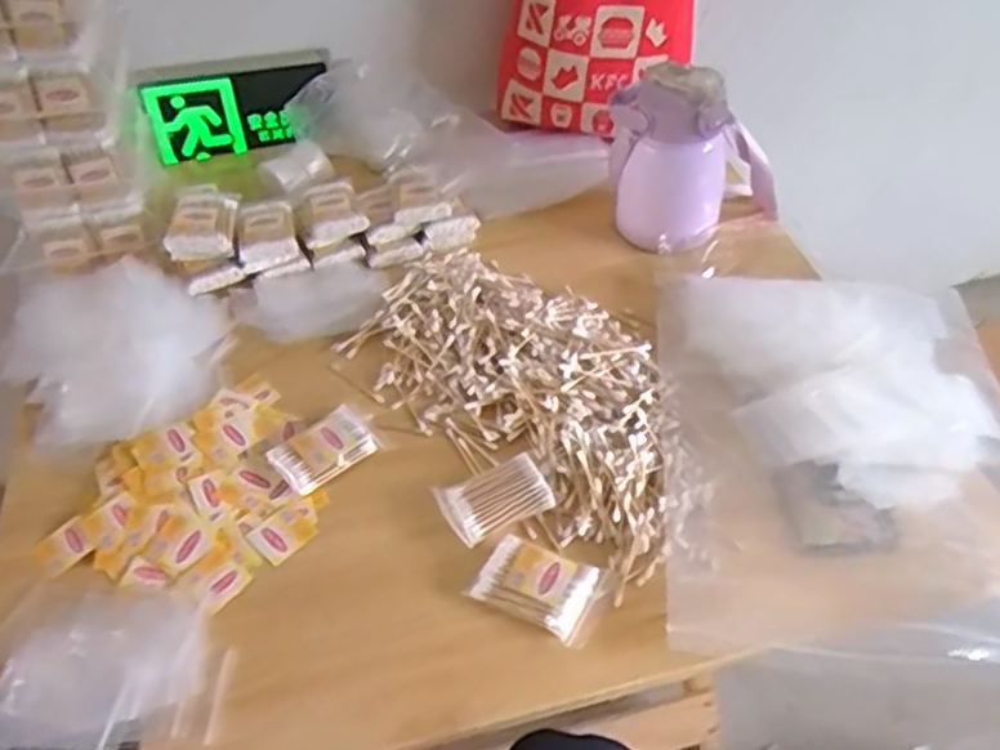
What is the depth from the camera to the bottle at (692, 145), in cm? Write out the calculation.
Opposite edges: (675, 63), (675, 248)
True size parallel to the image plane ≈ 18.4 cm
Size in pixels = 248 − 63 = 185 px
Focal length ≈ 870 px
Depth = focal length × true size ÷ size in pixels = 870 × 18.4 ÷ 185 = 86.5 cm
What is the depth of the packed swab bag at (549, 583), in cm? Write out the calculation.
Opposite edges: (485, 561), (599, 618)
True size parallel to the image plane ≈ 9.1 cm
Size in pixels = √((599 − 485)² + (618 − 561)²) = 127 px
Depth = focal length × true size ÷ size in pixels = 870 × 9.1 ÷ 127 = 62.3 cm
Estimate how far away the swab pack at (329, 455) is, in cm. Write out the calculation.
Opposite edges: (281, 477), (367, 423)
True size parallel to the image plane ≈ 8.3 cm
Size in pixels = √((367 − 281)² + (477 − 423)²) = 102 px
Depth = focal length × true size ÷ size in pixels = 870 × 8.3 ÷ 102 = 70.8 cm
